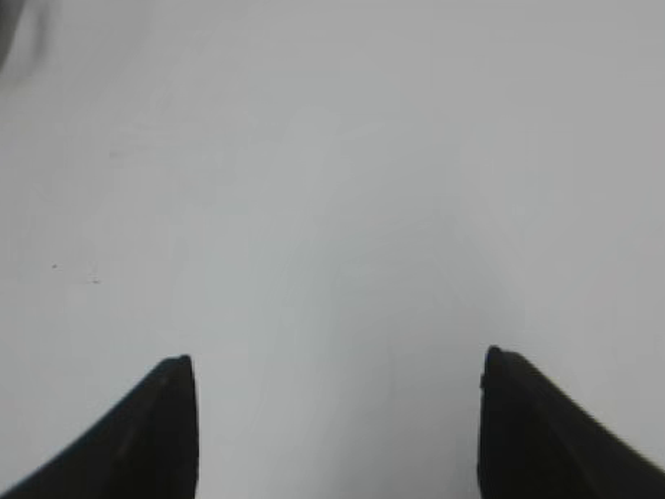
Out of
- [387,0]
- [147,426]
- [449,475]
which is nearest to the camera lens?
[147,426]

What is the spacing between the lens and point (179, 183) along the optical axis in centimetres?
44.8

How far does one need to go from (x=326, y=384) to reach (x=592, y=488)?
11.56 inches

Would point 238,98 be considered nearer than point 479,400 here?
No

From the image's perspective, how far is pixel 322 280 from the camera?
40.2cm

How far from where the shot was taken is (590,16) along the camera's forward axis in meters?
0.52

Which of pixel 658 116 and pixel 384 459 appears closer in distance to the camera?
pixel 384 459

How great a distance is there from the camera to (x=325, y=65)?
1.650 ft

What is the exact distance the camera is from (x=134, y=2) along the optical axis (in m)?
0.55

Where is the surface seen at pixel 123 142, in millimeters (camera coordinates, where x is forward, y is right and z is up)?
(470, -138, 71)

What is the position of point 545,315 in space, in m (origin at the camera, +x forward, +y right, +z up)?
(0.383, 0.116, -0.036)

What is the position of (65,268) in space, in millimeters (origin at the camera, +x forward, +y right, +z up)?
(416, -155, -11)

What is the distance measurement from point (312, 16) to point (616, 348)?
324mm

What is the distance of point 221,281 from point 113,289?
62 millimetres

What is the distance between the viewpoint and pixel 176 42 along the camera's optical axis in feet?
1.72

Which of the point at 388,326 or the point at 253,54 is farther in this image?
the point at 253,54

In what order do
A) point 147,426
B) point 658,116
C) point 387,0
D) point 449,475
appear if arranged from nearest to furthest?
1. point 147,426
2. point 449,475
3. point 658,116
4. point 387,0

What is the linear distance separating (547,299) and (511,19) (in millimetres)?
237

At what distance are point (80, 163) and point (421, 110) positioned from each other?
0.742 ft

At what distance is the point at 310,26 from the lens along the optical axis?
527mm

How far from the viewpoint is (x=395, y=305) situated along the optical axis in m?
0.39

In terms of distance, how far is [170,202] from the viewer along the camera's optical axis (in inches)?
17.34

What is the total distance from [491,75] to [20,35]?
0.35 metres
